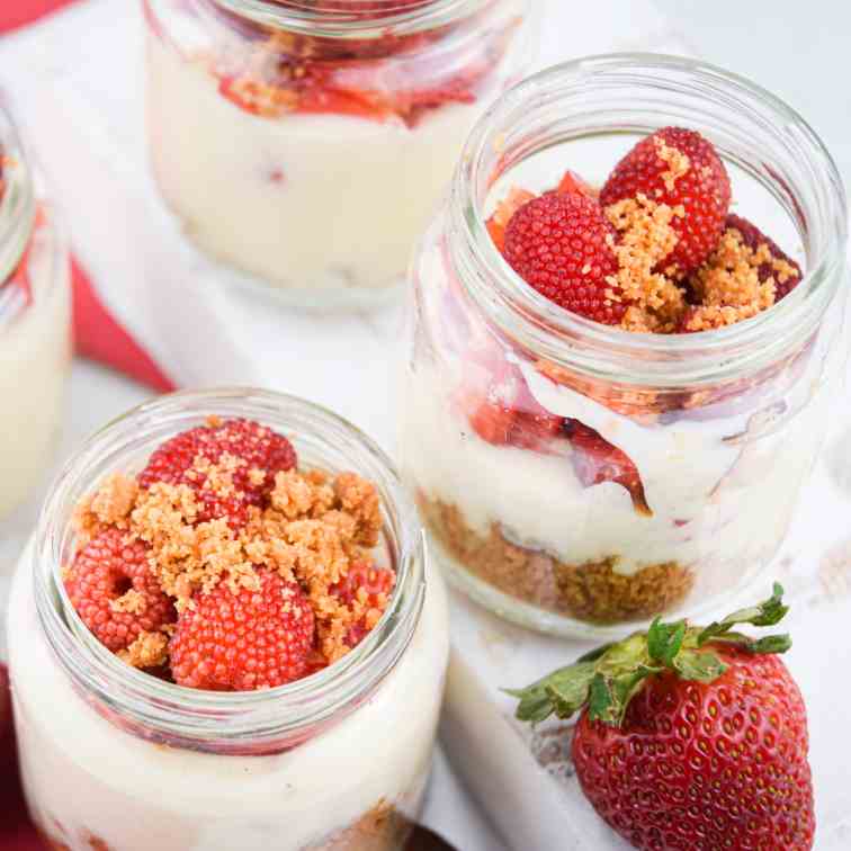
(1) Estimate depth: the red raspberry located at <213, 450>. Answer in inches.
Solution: Looks like 16.7 in.
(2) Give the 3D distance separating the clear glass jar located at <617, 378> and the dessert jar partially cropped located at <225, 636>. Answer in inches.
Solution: Looks like 2.9 in.
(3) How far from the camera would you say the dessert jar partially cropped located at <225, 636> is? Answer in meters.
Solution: About 0.402 m.
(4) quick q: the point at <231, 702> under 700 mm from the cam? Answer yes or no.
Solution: Yes.
